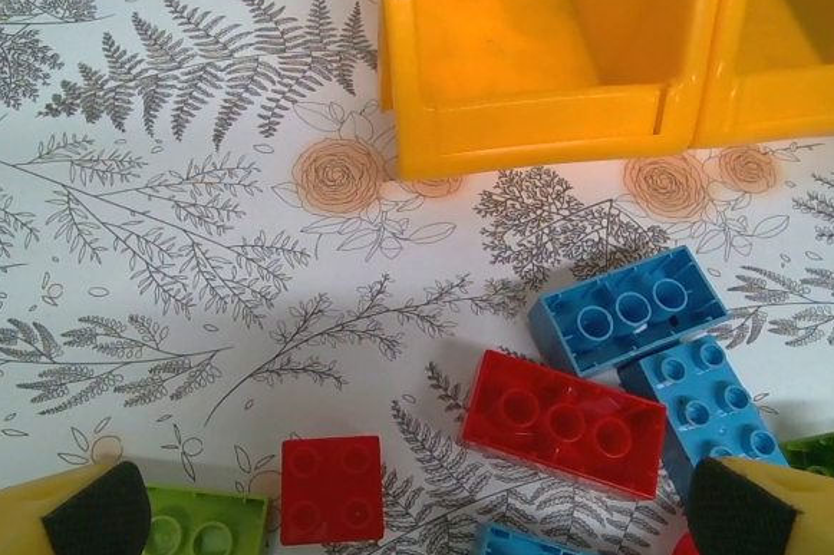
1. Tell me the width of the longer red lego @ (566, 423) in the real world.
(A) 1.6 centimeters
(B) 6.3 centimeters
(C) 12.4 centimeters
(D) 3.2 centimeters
D
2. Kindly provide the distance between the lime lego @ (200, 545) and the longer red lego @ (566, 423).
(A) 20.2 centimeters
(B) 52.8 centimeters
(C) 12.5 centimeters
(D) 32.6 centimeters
C
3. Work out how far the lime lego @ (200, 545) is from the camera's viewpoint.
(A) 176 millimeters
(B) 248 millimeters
A
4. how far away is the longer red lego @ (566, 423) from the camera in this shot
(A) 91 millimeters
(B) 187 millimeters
B
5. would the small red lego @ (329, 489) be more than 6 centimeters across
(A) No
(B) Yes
A
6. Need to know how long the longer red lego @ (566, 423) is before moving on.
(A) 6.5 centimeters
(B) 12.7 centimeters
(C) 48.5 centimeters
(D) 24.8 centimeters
A
